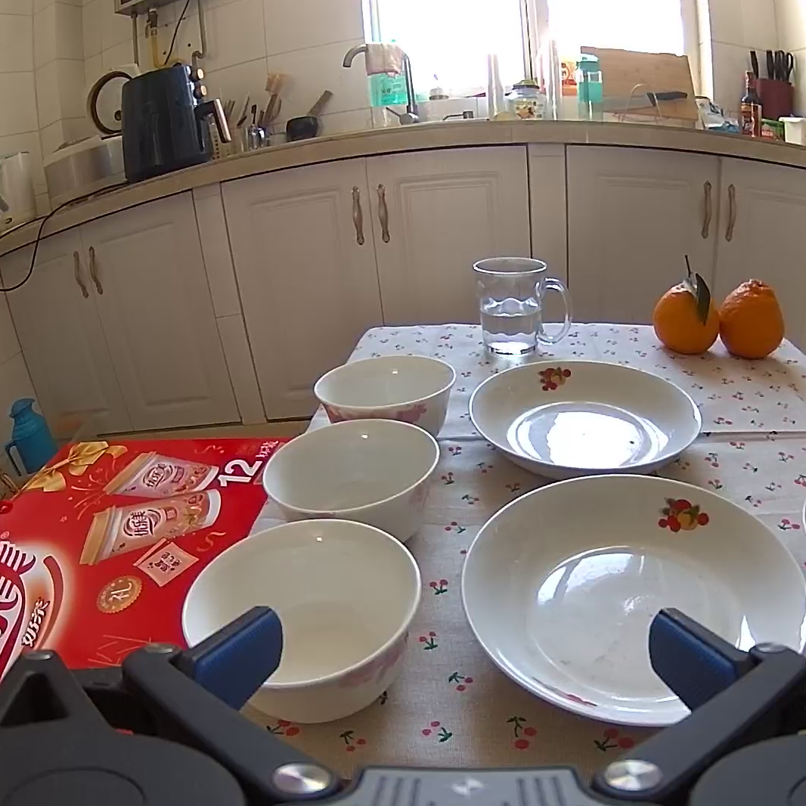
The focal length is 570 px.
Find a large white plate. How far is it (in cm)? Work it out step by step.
Pixel: (559, 416)
Edge pixels: (471, 418), (700, 418)
Size in the image = 700 - 471 = 229 px
Actual size ≈ 17.9 cm
Distance from the camera = focal length * actual size / size in the image = 570 * 17.9 / 229 = 44.6 cm
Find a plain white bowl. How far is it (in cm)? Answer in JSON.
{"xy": [341, 587], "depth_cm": 28.1}
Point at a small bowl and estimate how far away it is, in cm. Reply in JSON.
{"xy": [366, 471], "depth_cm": 37.5}
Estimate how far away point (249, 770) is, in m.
0.061
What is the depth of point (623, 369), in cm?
48.5
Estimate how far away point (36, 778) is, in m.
0.047
